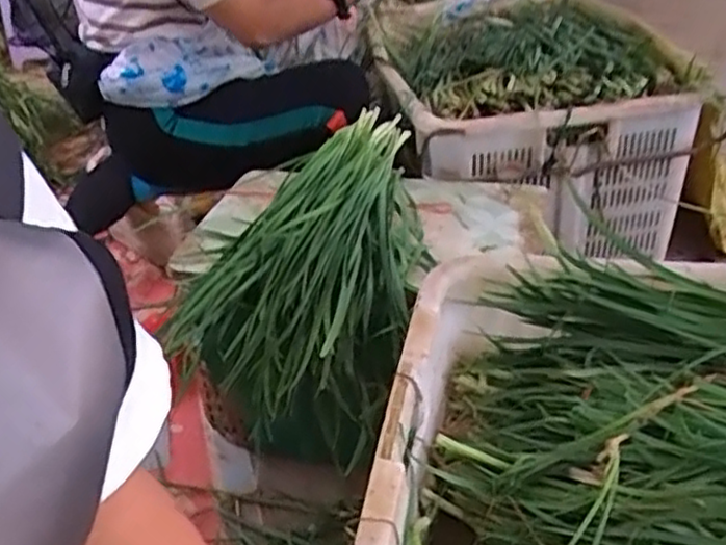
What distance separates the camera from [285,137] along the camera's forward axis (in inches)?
45.64

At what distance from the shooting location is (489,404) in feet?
2.369

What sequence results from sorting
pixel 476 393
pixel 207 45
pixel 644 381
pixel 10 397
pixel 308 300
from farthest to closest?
pixel 207 45 > pixel 308 300 > pixel 476 393 > pixel 644 381 > pixel 10 397

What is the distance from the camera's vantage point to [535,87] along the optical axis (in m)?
1.066

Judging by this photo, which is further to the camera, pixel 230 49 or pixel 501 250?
pixel 230 49

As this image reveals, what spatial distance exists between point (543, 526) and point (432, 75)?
2.658 ft

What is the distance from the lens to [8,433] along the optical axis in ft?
0.625

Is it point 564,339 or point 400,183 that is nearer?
point 564,339

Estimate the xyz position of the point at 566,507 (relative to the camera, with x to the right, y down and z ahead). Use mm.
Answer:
(159, 184, 578)

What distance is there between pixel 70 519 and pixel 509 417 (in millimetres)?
540

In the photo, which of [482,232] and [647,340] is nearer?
[647,340]

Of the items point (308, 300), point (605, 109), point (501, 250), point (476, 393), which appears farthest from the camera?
point (605, 109)

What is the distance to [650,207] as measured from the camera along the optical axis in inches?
47.72

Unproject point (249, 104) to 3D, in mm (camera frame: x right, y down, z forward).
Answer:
(-190, -281, 1235)

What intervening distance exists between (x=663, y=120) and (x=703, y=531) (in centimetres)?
68.1

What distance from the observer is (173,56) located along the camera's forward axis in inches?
48.43

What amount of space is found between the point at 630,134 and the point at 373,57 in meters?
0.518

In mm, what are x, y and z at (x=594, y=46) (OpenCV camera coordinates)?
(372, -363, 1186)

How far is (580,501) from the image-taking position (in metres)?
0.578

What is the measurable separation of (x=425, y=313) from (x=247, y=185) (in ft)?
1.740

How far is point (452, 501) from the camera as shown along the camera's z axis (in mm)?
629

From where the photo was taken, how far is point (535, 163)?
108.8cm

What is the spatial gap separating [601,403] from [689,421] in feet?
0.251
